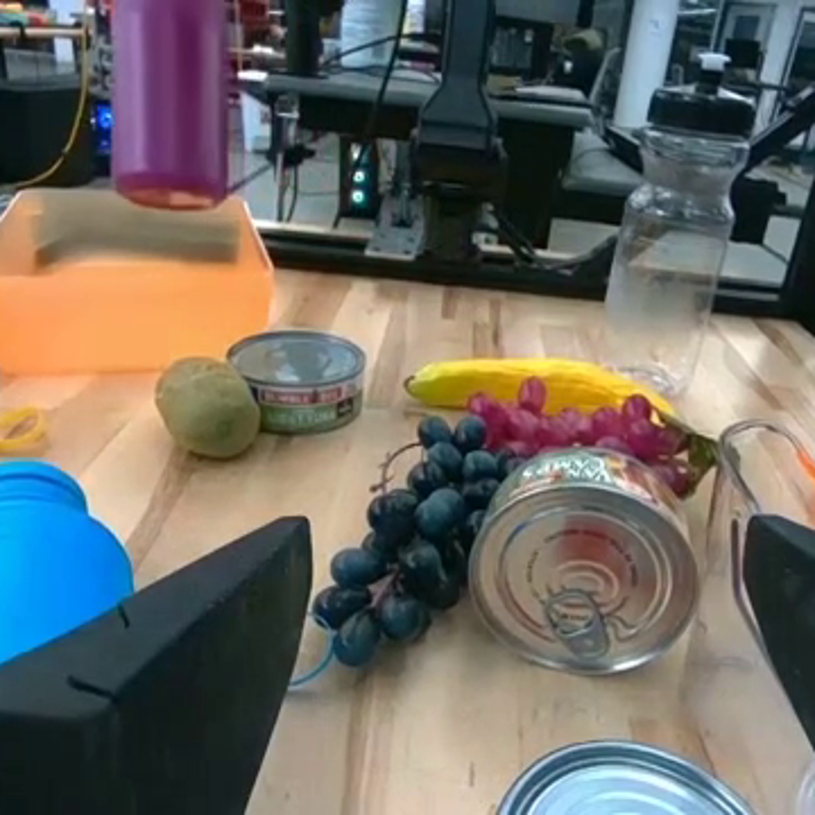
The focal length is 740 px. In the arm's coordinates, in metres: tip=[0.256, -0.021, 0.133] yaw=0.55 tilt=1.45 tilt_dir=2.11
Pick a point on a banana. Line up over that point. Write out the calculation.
Banana: pixel (582, 385)
Going straight down, the gripper lands: below the picture
Gap right in the picture ≈ 0.075 m
Gap up in the picture ≈ 0.335 m
Picture right, in the arm's axes = (cos(yaw), sin(yaw)) = (cos(0.55), sin(0.55)) = (0.853, 0.523)
Picture up, in the arm's axes = (-sin(yaw), cos(yaw)) = (-0.523, 0.853)
Move = gap right × picture right + gap up × picture up = 0.075 × (0.853, 0.523) + 0.335 × (-0.523, 0.853) = (-0.111, 0.325) m
Target = tip + move = (0.256, -0.021) + (-0.111, 0.325) = (0.145, 0.304) m
Distance to move = √((-0.111)² + 0.325²) = 0.343 m
Lined up already (within 0.02 m)? 0.343 ≥ 0.02, so no
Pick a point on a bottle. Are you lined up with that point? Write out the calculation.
Bottle: pixel (14, 569)
Going straight down, the gripper lands: below the picture
Gap right in the picture ≈ -0.134 m
Gap up in the picture ≈ 0.078 m
Picture right, in the arm's axes = (cos(yaw), sin(yaw)) = (cos(0.55), sin(0.55)) = (0.853, 0.523)
Picture up, in the arm's axes = (-sin(yaw), cos(yaw)) = (-0.523, 0.853)
Move = gap right × picture right + gap up × picture up = -0.134 × (0.853, 0.523) + 0.078 × (-0.523, 0.853) = (-0.155, -0.004) m
Target = tip + move = (0.256, -0.021) + (-0.155, -0.004) = (0.101, -0.025) m
Distance to move = √((-0.155)² + (-0.004)²) = 0.155 m
Lined up (within 0.02 m)? 0.155 ≥ 0.02, so no
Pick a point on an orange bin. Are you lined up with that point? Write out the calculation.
Orange bin: pixel (114, 309)
Going straight down, the gripper lands: below the picture
Gap right in the picture ≈ -0.226 m
Gap up in the picture ≈ 0.356 m
Picture right, in the arm's axes = (cos(yaw), sin(yaw)) = (cos(0.55), sin(0.55)) = (0.853, 0.523)
Picture up, in the arm's axes = (-sin(yaw), cos(yaw)) = (-0.523, 0.853)
Move = gap right × picture right + gap up × picture up = -0.226 × (0.853, 0.523) + 0.356 × (-0.523, 0.853) = (-0.379, 0.185) m
Target = tip + move = (0.256, -0.021) + (-0.379, 0.185) = (-0.123, 0.164) m
Distance to move = √((-0.379)² + 0.185²) = 0.422 m
Lined up (within 0.02 m)? 0.422 ≥ 0.02, so no
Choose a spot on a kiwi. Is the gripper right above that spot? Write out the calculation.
Kiwi: pixel (204, 397)
Going straight down, the gripper lands: below the picture
Gap right in the picture ≈ -0.139 m
Gap up in the picture ≈ 0.261 m
Picture right, in the arm's axes = (cos(yaw), sin(yaw)) = (cos(0.55), sin(0.55)) = (0.853, 0.523)
Picture up, in the arm's axes = (-sin(yaw), cos(yaw)) = (-0.523, 0.853)
Move = gap right × picture right + gap up × picture up = -0.139 × (0.853, 0.523) + 0.261 × (-0.523, 0.853) = (-0.255, 0.150) m
Target = tip + move = (0.256, -0.021) + (-0.255, 0.150) = (0.001, 0.129) m
Distance to move = √((-0.255)² + 0.150²) = 0.296 m
Lined up (within 0.02 m)? 0.296 ≥ 0.02, so no
